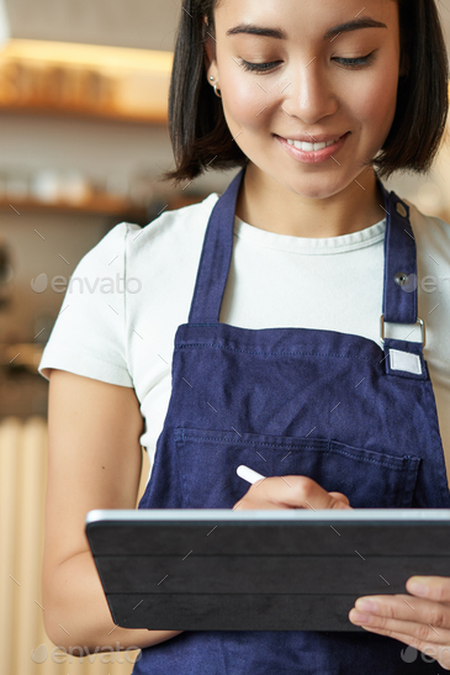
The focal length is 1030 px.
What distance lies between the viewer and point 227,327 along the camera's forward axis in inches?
42.3

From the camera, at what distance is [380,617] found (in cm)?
89

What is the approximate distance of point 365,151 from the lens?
1033 millimetres

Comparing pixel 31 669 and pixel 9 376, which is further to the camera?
pixel 9 376

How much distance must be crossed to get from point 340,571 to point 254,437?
0.70ft

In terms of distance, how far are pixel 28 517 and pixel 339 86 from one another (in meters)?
1.76

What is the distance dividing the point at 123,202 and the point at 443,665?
13.8 feet

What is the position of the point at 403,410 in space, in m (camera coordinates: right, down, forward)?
(0.18, 0.07, 1.04)

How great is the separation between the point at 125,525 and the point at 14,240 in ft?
14.5

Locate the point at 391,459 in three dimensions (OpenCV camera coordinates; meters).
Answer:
(0.17, 0.12, 1.03)

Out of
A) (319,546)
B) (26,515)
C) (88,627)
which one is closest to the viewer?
(319,546)

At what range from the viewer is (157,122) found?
16.4 feet

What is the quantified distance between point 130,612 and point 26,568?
65.3 inches

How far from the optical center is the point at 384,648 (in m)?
1.05

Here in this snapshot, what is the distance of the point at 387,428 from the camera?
1041 mm

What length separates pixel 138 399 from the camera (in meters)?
1.10

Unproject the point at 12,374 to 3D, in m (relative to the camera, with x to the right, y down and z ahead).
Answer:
(-0.86, 0.15, 4.20)

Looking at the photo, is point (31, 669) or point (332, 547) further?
point (31, 669)

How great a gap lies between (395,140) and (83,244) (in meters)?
4.11

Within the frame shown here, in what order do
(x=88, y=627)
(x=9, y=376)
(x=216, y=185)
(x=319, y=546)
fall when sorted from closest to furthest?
(x=319, y=546) → (x=88, y=627) → (x=9, y=376) → (x=216, y=185)

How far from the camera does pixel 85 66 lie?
4.69 meters

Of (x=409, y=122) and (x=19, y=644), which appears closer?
(x=409, y=122)

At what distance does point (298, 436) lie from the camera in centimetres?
104
